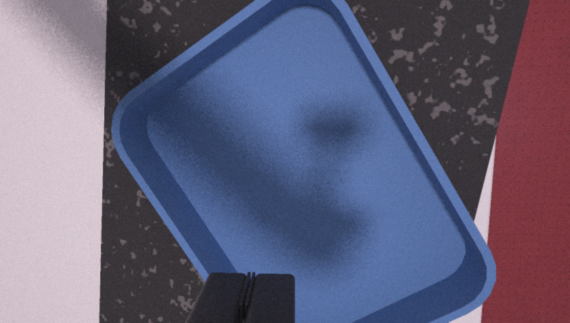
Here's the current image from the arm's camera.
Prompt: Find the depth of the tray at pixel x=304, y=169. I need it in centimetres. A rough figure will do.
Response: 30

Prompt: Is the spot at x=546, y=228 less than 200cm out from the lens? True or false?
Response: True

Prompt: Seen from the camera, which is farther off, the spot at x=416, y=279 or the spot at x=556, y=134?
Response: spot at x=556, y=134

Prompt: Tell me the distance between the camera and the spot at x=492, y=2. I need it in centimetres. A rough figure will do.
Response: 26

